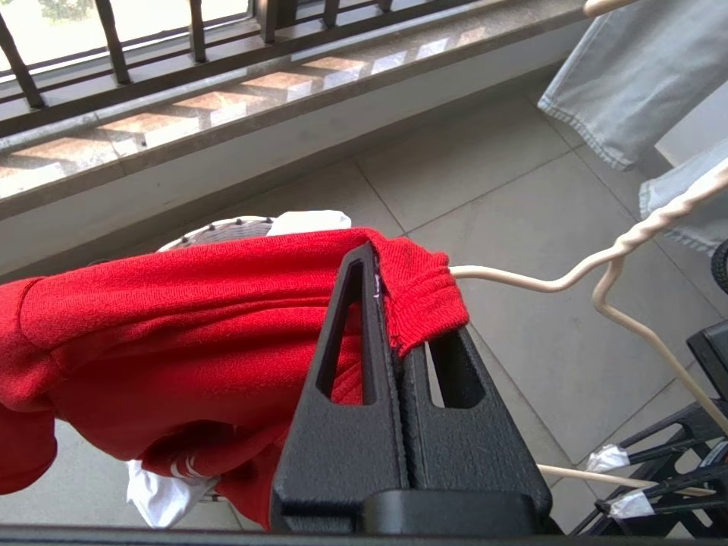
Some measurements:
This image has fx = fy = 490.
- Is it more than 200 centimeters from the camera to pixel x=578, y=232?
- No
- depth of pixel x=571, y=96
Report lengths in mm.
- 838 millimeters
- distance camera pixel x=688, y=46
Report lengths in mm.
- 671 millimeters
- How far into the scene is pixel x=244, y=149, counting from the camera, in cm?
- 98 centimeters
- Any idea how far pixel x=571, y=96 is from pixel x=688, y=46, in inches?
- 7 inches
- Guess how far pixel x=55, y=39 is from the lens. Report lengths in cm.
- 71 centimeters
